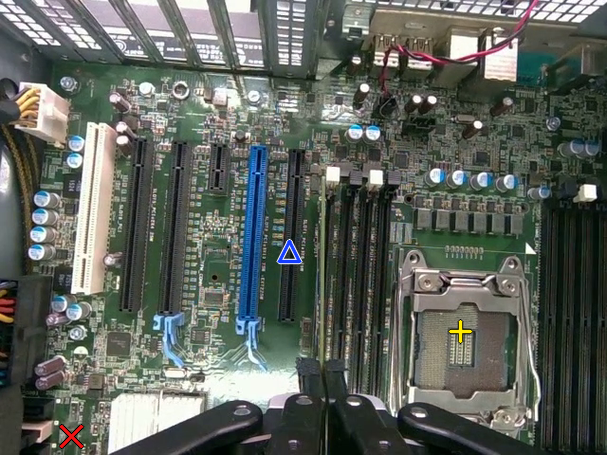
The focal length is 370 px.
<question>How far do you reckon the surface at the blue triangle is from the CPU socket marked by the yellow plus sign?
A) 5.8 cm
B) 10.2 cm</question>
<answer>B)</answer>
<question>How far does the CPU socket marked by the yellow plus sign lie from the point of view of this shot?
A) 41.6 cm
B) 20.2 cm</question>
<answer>B)</answer>
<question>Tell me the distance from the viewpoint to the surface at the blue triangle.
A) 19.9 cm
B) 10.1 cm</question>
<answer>A)</answer>
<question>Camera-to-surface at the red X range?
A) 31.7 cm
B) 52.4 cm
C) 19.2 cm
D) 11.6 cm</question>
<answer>C)</answer>
